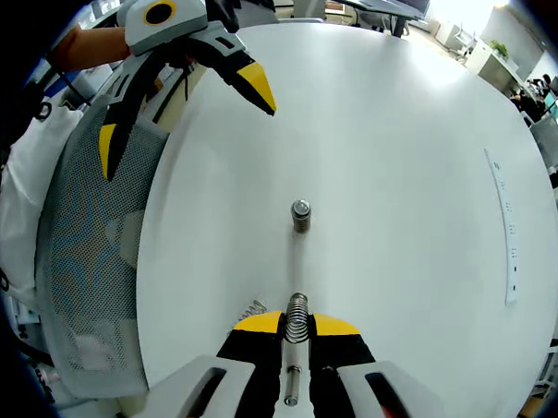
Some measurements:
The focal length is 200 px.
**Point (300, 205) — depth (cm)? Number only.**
14.3

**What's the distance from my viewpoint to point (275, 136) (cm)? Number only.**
23.5

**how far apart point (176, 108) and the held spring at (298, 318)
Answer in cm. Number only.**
175.7

